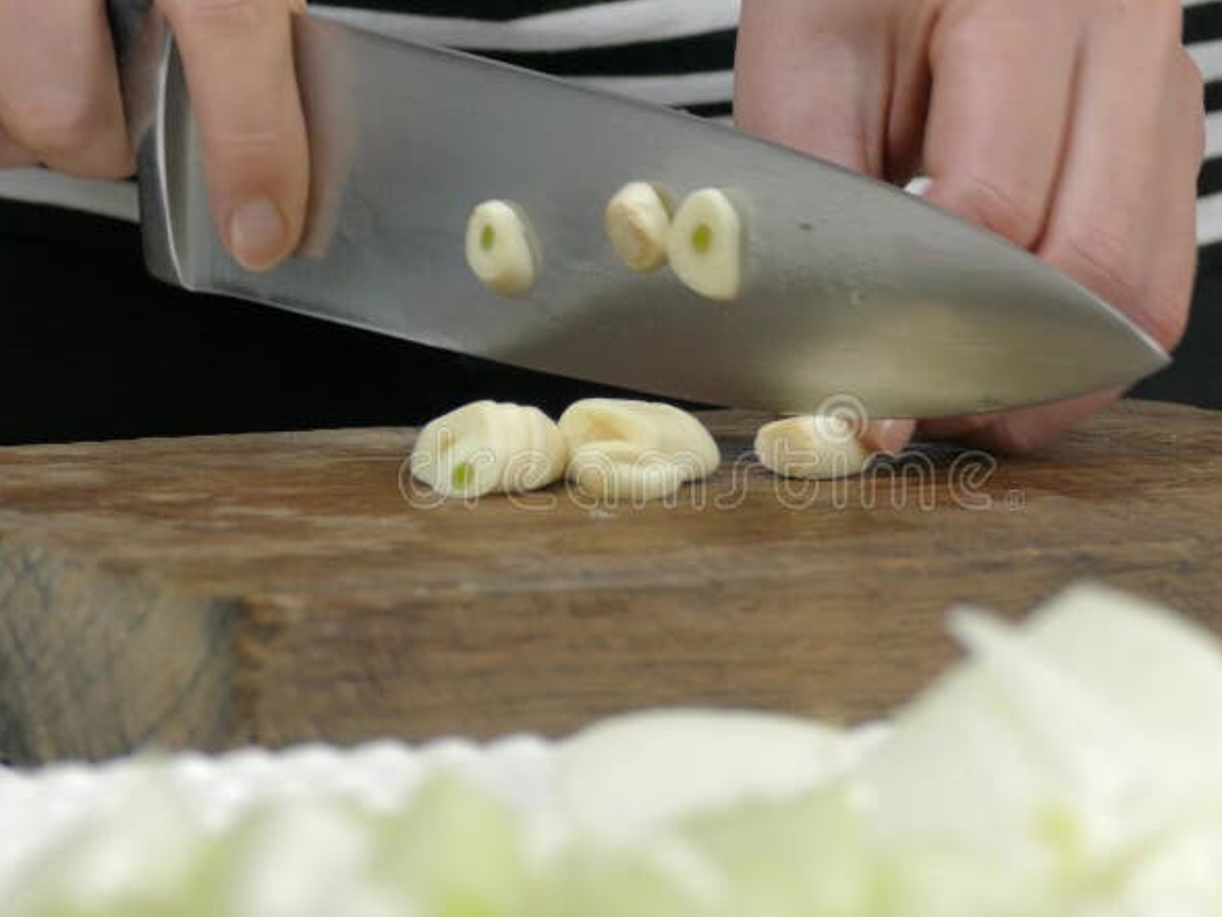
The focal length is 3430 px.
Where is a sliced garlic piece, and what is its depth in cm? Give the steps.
Pixel: (644, 430)
Endpoints: (565, 411), (716, 449)
Size in pixels = sqrt((716 - 565)**2 + (449 - 411)**2) = 156 px
Physical size ~ 2.4 cm
Distance = focal length * physical size / size in pixels = 3430 * 2.4 / 156 = 52.8 cm
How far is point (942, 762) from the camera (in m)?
0.33
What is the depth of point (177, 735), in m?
0.44
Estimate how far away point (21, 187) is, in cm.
61.9
